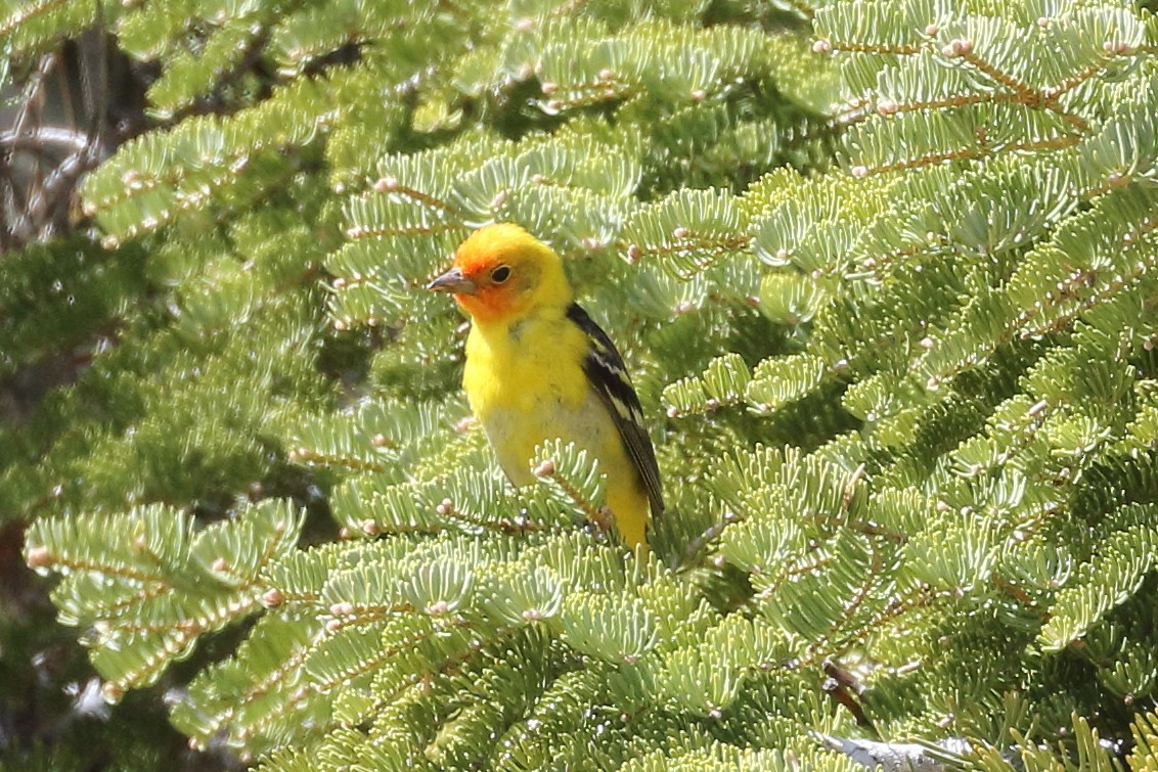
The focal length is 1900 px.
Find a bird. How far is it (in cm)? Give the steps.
Pixel: (549, 371)
Opposite edges: (468, 237), (647, 547)
Size in pixels = √((647 - 468)² + (547 - 237)²) = 358 px
Actual size ≈ 13.5 cm
Depth = focal length × actual size / size in pixels = 1900 × 13.5 / 358 = 71.6 cm
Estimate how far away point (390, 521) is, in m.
0.556
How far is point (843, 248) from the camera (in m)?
0.535
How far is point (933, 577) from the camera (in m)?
0.485
